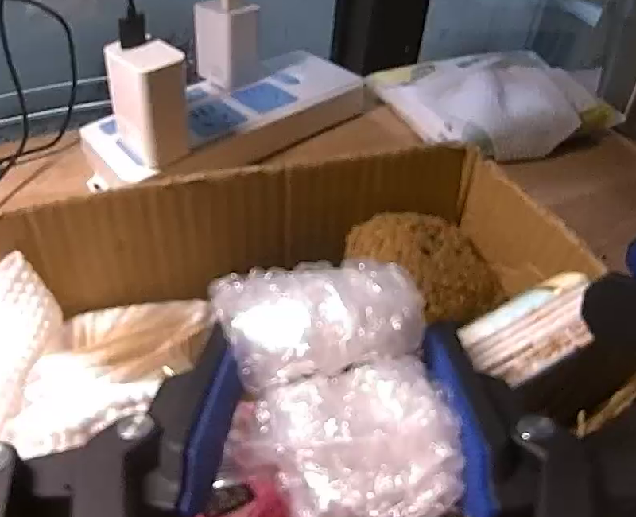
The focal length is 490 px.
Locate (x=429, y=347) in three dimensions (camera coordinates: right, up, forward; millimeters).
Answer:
(26, -21, 111)

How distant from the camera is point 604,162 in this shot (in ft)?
1.09

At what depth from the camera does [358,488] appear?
8.4cm

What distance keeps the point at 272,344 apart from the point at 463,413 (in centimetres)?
4.3

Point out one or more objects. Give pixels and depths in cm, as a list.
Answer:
- brown plush toy (425, 261): 17.6 cm
- open cardboard box (173, 218): 17.2 cm

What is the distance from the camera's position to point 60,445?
4.66 inches

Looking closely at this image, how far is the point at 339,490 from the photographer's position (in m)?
0.08

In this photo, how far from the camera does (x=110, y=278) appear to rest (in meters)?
0.18

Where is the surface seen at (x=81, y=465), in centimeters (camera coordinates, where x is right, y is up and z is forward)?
(-3.9, -3.5, 6.9)

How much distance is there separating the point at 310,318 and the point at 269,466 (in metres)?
0.03

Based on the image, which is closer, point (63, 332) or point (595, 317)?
point (595, 317)

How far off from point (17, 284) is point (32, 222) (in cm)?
2.3

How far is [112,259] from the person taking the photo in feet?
0.56

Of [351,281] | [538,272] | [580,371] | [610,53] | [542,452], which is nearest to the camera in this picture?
[542,452]

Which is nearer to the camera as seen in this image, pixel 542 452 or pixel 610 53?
pixel 542 452

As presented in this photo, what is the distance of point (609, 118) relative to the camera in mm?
343

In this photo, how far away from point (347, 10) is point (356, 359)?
0.43 meters

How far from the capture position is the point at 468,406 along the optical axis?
0.09 metres
